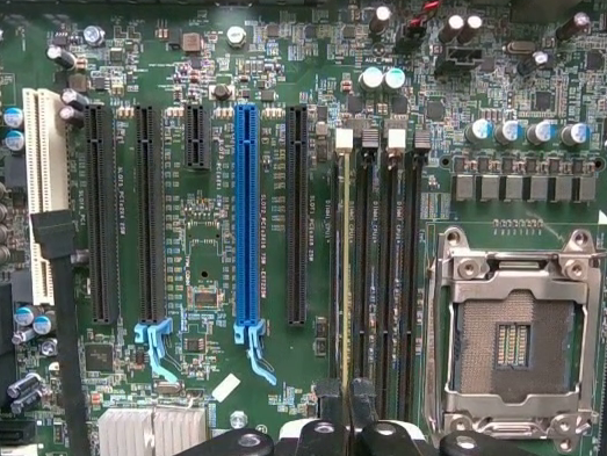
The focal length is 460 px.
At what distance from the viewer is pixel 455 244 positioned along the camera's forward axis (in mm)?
200

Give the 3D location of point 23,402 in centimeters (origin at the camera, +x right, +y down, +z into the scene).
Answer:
(-12.2, 7.6, 19.7)

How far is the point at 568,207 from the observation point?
199 mm

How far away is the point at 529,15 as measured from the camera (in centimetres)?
18.7

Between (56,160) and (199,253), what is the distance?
0.070 metres

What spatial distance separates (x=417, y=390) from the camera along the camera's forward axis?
0.203m

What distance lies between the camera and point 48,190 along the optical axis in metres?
0.187

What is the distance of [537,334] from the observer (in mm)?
200

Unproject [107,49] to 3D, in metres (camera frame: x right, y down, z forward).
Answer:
(-0.083, -0.076, 0.197)

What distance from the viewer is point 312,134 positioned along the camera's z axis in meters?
0.198

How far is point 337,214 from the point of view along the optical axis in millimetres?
198

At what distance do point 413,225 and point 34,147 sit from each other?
15.9cm

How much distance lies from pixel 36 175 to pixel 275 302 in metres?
0.111

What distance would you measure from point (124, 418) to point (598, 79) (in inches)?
10.02

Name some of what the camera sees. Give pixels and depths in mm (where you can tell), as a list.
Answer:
- empty processor socket (511, 333): 200 mm
- ram (347, 266)
